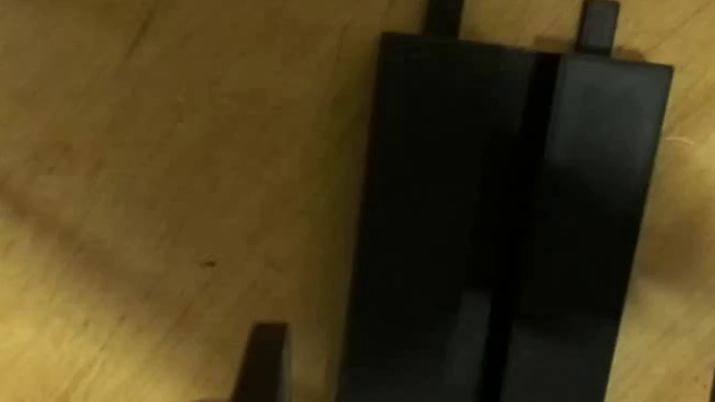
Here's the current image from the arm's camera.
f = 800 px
direct distance the point at <202, 180>–the point at <202, 48> (cm) = 3.0
viewer distance to the point at <11, 40> (cm) = 18.1
distance from camera to the point at <202, 180> (cm) = 18.9
line length the point at <347, 330> to the point at <643, 63> (cm) = 9.2
